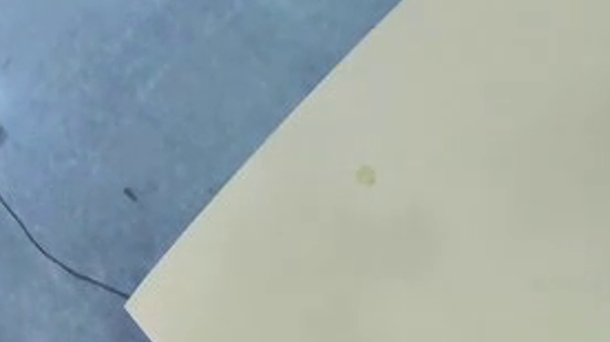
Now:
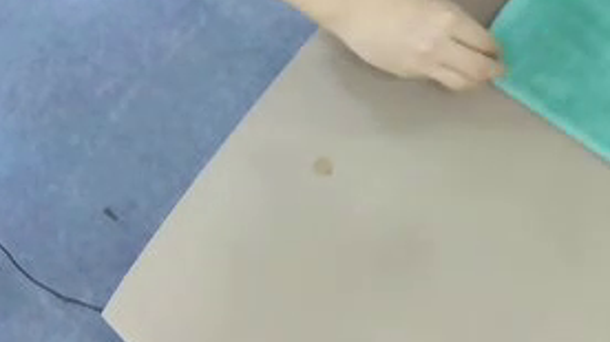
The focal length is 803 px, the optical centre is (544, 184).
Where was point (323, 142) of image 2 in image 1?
[368, 150]
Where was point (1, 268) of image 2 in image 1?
[14, 238]
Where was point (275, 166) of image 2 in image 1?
[316, 171]
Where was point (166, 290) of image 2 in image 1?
[194, 287]
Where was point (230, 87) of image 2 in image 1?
[262, 76]
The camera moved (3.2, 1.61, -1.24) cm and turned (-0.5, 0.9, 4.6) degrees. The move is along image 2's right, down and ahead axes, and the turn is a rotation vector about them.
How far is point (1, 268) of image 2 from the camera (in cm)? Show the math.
Same point in image 1: (14, 238)
Lens distortion: too large to triangulate
Depth ≈ 169.4 cm
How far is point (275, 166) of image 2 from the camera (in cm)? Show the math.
Same point in image 1: (316, 171)
Lens distortion: too large to triangulate
Depth ≈ 73.9 cm
